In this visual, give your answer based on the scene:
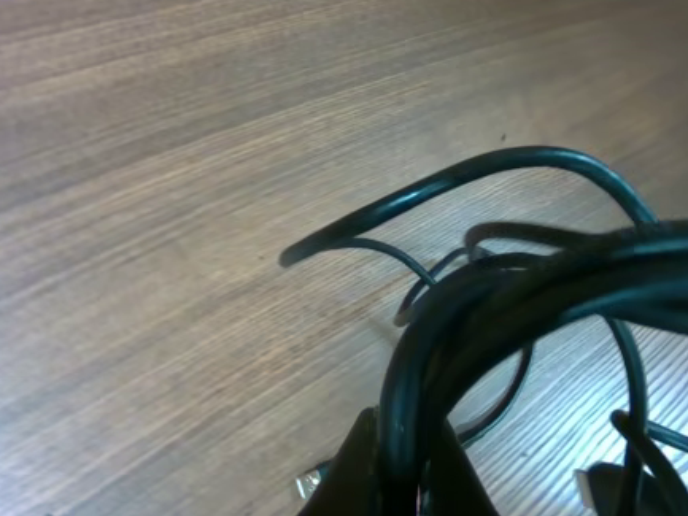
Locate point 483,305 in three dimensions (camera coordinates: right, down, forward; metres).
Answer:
(0.022, 0.008, 0.080)

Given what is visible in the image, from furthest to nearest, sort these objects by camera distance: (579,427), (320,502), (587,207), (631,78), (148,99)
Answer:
(631,78) > (587,207) > (579,427) > (148,99) > (320,502)

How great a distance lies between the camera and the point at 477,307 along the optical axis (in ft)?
0.271

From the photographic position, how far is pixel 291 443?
0.312m

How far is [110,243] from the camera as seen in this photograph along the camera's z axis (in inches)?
12.16

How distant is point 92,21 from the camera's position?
0.336 meters

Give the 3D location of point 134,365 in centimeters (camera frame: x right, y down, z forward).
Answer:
(-11.4, 5.9, 29.8)

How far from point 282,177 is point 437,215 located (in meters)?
0.117

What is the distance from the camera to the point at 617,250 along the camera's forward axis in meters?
0.072

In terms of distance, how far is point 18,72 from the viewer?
1.037 feet

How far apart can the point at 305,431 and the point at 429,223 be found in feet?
0.549

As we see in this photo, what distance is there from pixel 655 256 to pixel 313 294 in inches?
10.88

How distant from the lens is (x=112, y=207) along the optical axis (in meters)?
0.314

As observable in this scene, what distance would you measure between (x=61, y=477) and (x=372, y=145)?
0.271 metres

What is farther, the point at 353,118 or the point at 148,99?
the point at 353,118

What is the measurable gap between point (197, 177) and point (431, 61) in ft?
0.691

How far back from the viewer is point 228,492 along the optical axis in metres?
0.296

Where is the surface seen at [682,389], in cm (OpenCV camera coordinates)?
(29.5, 11.6, 41.6)

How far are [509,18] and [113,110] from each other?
340mm

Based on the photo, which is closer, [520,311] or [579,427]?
[520,311]

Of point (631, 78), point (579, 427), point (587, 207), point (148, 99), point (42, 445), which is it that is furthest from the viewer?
point (631, 78)

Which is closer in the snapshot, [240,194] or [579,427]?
[240,194]

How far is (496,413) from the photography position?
0.357 m
